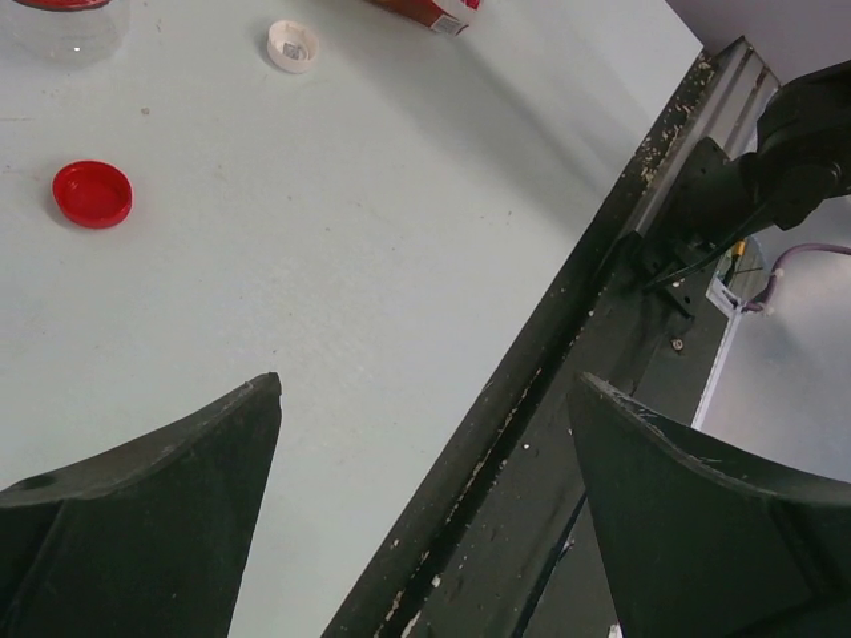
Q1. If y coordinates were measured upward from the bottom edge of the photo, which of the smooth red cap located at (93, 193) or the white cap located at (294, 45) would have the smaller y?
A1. the smooth red cap

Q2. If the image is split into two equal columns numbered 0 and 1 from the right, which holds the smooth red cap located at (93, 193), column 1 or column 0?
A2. column 1

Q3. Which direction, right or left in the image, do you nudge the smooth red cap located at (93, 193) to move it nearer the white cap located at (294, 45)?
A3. right

